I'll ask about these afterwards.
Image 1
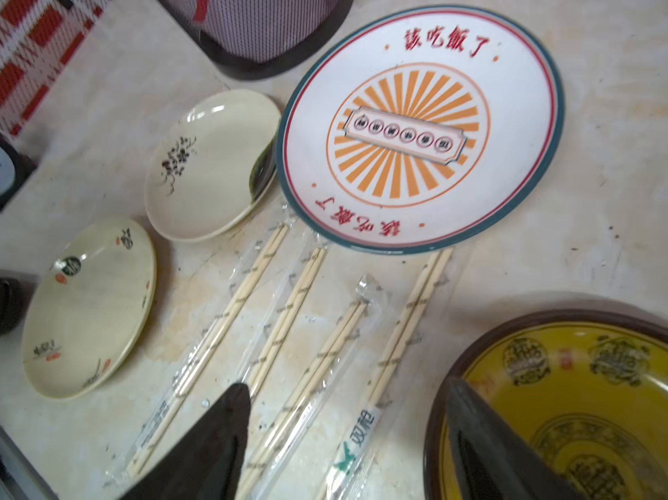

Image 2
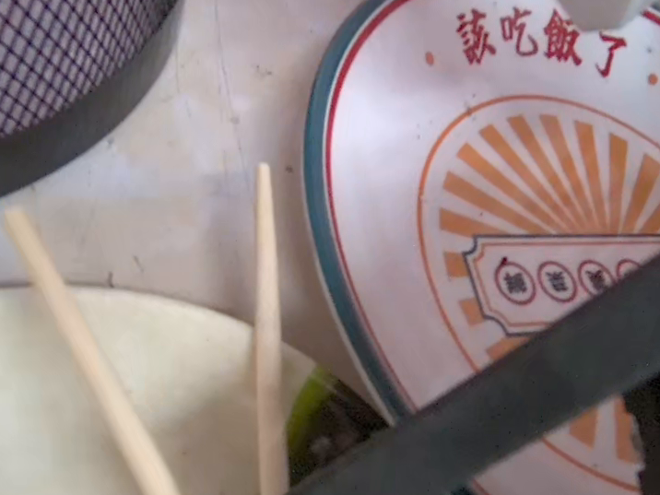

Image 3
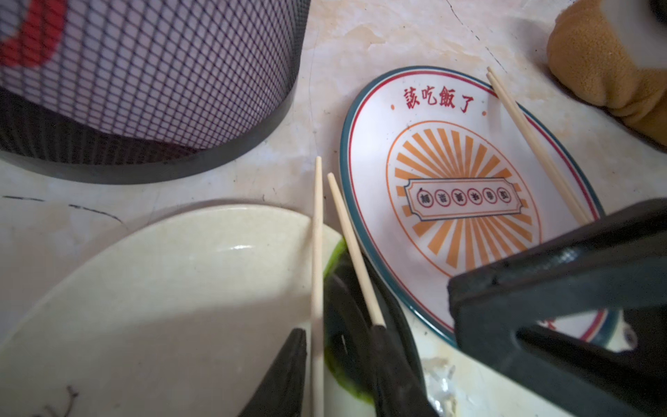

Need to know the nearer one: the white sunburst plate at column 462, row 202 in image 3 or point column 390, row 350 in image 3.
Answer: Point column 390, row 350 in image 3
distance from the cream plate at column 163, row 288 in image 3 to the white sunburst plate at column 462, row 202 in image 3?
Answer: 18.0 cm
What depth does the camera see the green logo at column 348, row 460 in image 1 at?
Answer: 16.9 cm
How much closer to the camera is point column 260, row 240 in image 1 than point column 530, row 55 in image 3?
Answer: 6.8 cm
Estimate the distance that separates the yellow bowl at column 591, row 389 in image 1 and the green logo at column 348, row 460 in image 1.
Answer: 13.6 cm
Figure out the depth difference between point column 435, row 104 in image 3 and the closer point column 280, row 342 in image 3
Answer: 8.8 cm
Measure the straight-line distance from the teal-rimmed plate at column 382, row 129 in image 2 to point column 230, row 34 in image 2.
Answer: 5.5 cm
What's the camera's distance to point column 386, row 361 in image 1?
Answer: 17.9 cm
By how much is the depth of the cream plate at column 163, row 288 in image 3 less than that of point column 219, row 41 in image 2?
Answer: 9.3 cm
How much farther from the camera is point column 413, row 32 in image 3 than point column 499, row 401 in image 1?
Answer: 10.4 cm
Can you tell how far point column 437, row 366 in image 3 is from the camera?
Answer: 12.2 cm
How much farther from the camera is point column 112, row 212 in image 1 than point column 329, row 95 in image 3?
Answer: 14.0 cm
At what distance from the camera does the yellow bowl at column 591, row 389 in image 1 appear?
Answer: 13.8 cm
